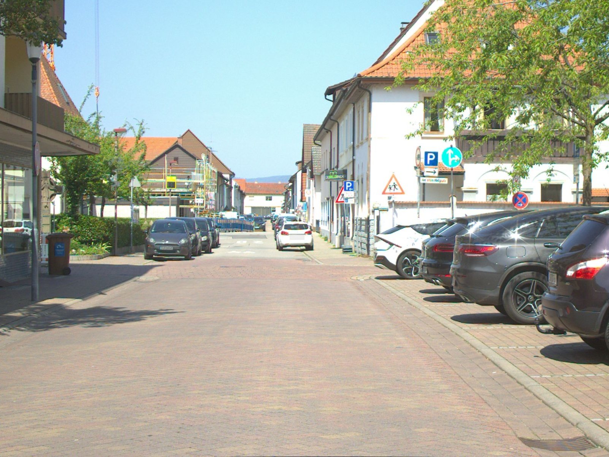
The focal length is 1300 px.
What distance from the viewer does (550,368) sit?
43.5ft

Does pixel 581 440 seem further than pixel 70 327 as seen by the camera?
No

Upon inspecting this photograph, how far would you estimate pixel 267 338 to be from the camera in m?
15.9

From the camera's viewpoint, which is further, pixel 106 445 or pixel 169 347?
pixel 169 347

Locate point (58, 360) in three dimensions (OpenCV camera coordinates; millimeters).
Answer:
(-2636, 1405, 13980)

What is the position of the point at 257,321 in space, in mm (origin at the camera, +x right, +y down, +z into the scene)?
(-667, 1311, 18444)

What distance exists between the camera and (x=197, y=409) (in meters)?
10.3

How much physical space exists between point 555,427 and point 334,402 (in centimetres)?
183

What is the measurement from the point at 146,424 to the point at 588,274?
5.50 m

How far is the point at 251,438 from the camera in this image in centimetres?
896

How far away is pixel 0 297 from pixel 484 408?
1463cm

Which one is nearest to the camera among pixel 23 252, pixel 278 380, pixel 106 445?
pixel 106 445

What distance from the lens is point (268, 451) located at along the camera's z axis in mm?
8496

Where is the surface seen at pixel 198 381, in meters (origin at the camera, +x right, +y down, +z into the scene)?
(-0.96, 1.37, 11.77)

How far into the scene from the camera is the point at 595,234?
13666 mm

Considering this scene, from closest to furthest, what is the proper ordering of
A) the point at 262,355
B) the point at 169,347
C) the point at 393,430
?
1. the point at 393,430
2. the point at 262,355
3. the point at 169,347

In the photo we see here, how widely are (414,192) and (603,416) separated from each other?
34435 mm

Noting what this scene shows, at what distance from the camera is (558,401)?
36.7 ft

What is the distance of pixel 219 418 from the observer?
9.70 m

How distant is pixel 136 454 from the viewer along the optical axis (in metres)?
8.28

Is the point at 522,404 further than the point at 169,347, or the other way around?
the point at 169,347

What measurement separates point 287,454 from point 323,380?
3819 mm

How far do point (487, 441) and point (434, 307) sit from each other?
42.2ft
